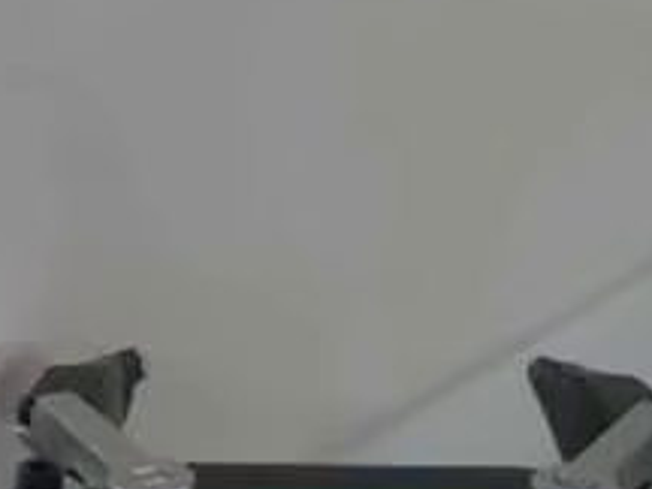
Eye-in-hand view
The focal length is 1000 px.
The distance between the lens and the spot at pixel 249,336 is 74.3 cm.
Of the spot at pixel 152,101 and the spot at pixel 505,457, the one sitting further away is the spot at pixel 152,101.
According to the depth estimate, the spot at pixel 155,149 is 72.2 cm from the camera.
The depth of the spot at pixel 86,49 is 71.3 cm.
